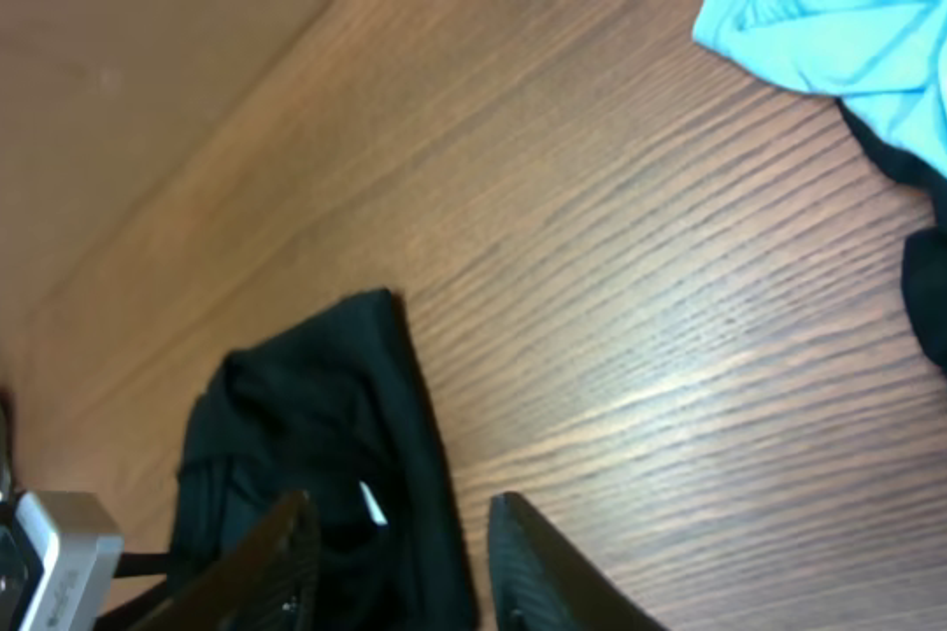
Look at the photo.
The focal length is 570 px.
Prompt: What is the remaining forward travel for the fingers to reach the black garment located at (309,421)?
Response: Around 271mm forward.

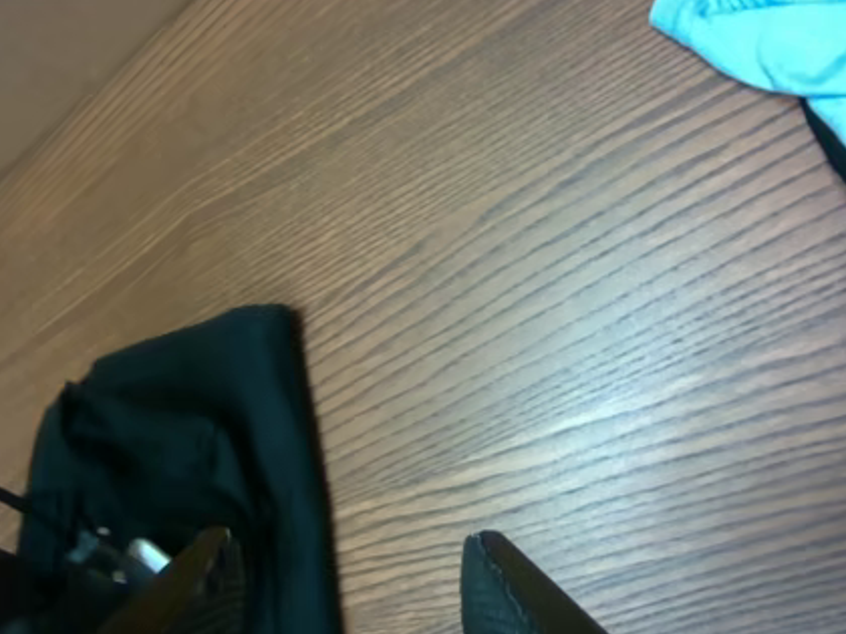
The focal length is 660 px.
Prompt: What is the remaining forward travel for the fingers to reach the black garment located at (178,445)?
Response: Around 275mm forward.

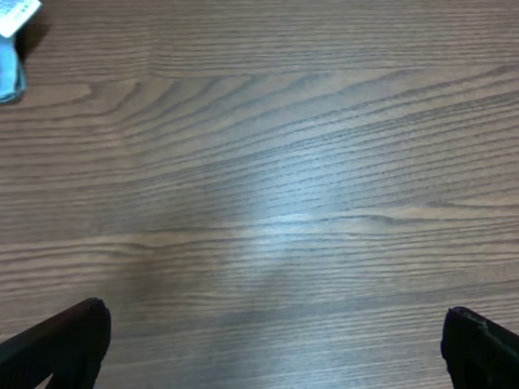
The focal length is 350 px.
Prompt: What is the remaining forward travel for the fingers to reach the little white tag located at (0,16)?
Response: Around 194mm forward.

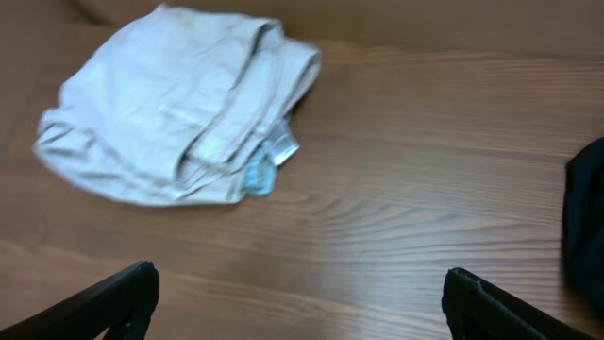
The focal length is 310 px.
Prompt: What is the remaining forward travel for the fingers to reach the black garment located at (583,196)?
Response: Around 240mm forward.

